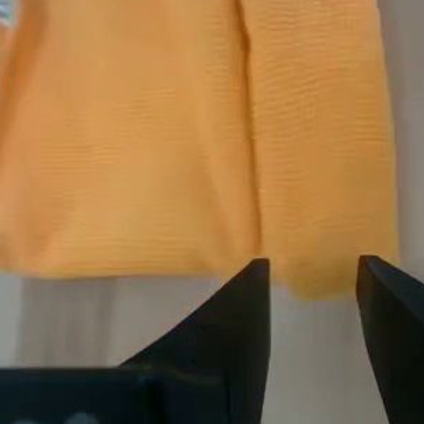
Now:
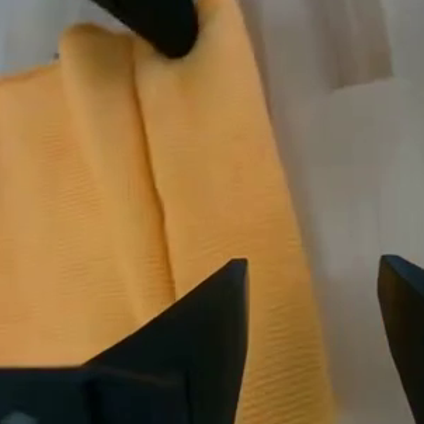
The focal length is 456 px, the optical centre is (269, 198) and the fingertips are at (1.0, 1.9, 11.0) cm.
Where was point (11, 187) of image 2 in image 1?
[77, 16]
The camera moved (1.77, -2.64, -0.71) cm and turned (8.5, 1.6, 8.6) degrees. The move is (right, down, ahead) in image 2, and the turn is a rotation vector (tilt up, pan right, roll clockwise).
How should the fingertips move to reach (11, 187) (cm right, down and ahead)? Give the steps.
Same point in image 1: (77, 16)
Lens distortion: small
Corrected for the turn = (77, 16) rotated by (-8.5, -1.6, -8.6) degrees = (51, 119)
Shift in y = 119 - 187 = -68 px
Pixels from centre = 119 - 198 = -79 px
Depth = (focal length * move down - pixels from centre * move ahead) / shift = (456 * (-2.64) - (-79) * (-0.71)) / (-68) = (-1203.84 - 56.09) / (-68) = -1259.93 / (-68) = 18.5 cm
Right of the camera = (x - centre x) * depth / focal length = (11 - 269) * 18.5 / 456 = -10.5 cm
Down from the camera = (y - centre y) * depth / focal length = (187 - 198) * 18.5 / 456 = -0.4 cm
Offset = (right, down, depth) - fingertips = (-10.5, -0.4, 18.5) - (1.0, 1.9, 11.0) = (-11.5, -2.3, 7.5) cm
Between the fingers? no
